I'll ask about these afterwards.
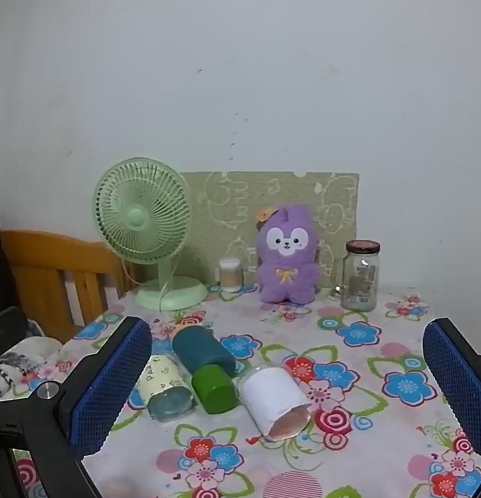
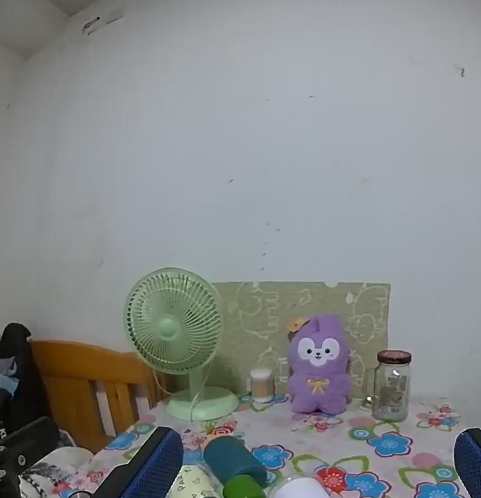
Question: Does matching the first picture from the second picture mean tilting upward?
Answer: No

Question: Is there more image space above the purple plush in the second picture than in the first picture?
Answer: Yes

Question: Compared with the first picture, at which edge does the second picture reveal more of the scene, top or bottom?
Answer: Top

